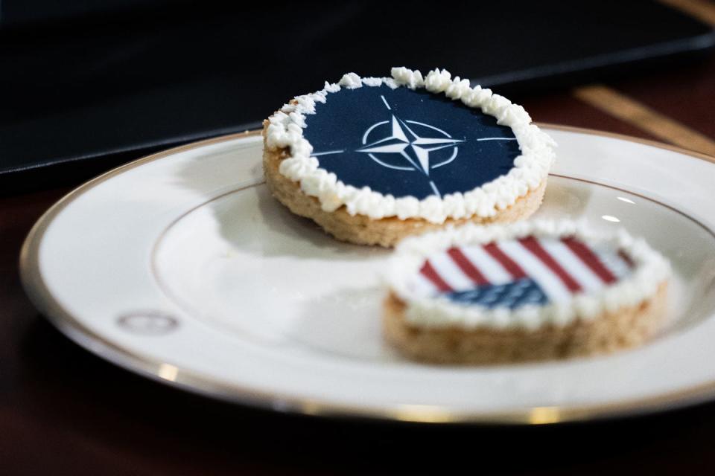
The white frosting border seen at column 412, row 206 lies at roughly 14.3 in from the camera.
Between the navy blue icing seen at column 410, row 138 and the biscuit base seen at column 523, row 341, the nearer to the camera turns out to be the biscuit base.
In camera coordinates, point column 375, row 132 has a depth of 15.2 in.
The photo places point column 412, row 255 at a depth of 13.1 in.
